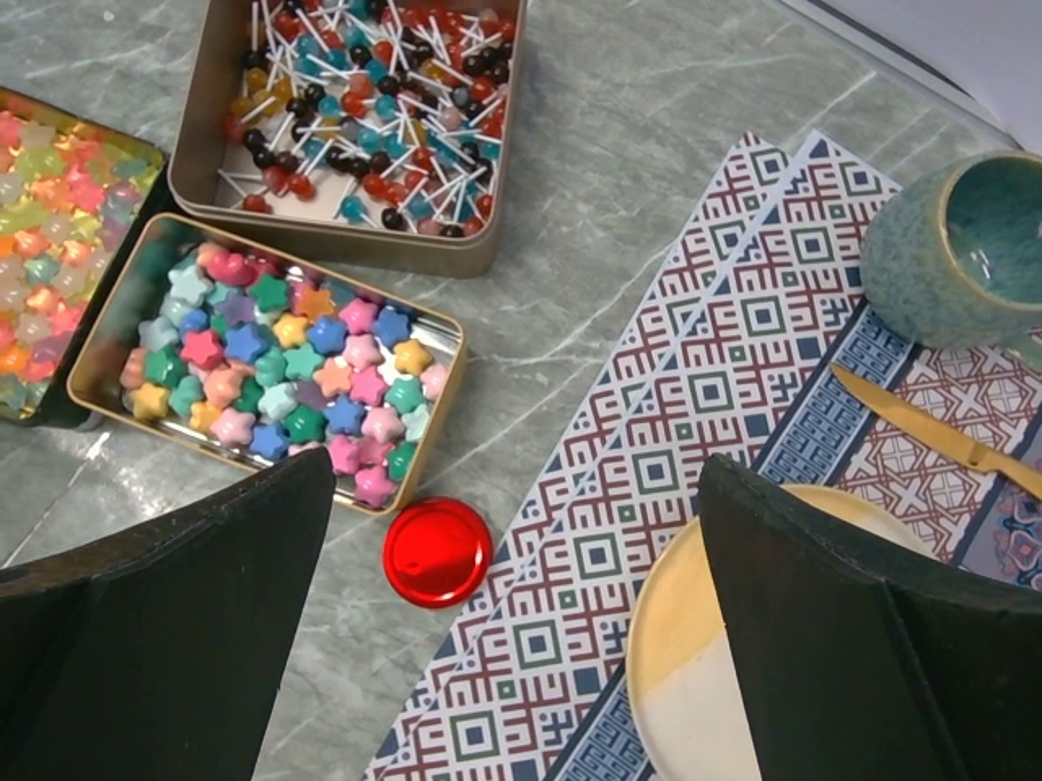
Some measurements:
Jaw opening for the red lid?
Approx. 2.4 inches.

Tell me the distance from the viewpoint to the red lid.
Approx. 14.6 inches.

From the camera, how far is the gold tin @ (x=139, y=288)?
Approx. 14.4 inches.

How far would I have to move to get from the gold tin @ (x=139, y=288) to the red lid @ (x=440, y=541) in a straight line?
Approx. 8.9 inches.

